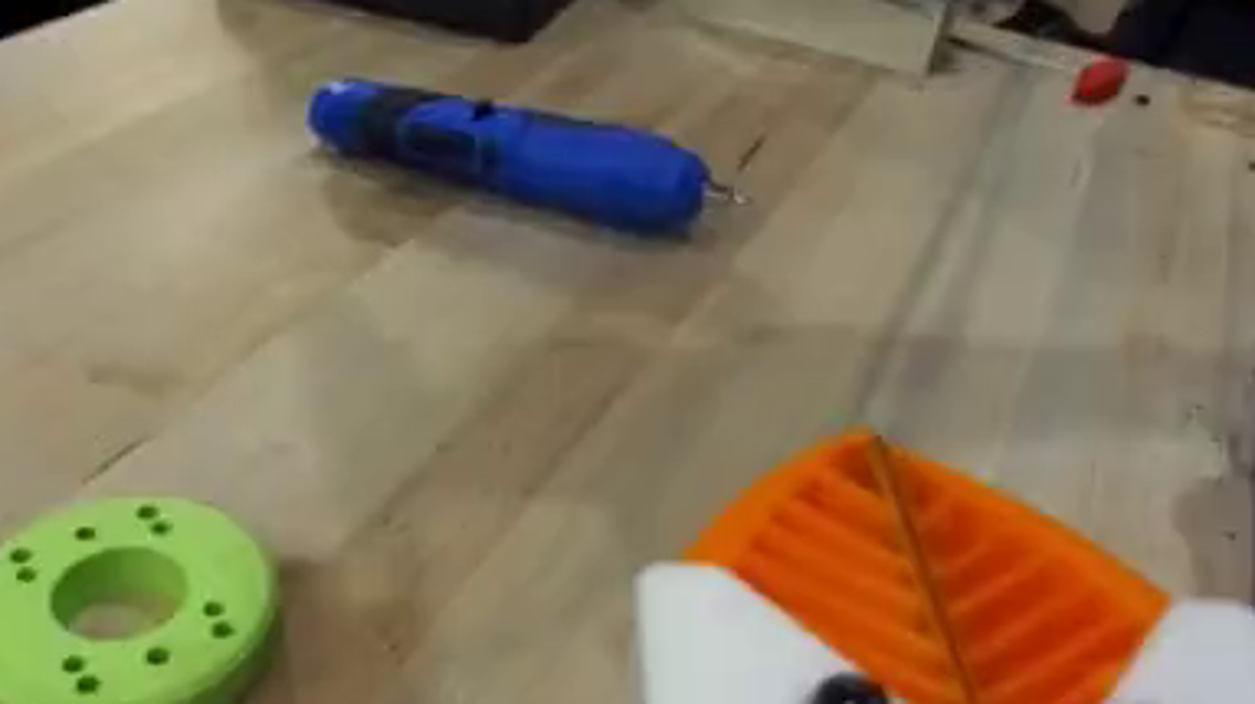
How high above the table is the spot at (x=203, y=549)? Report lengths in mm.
It's 21 millimetres up.

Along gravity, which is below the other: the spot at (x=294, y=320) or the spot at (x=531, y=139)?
It's the spot at (x=294, y=320).

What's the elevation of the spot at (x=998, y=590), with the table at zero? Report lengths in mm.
It's 192 millimetres up.

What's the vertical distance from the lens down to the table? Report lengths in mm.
It's 284 millimetres up.

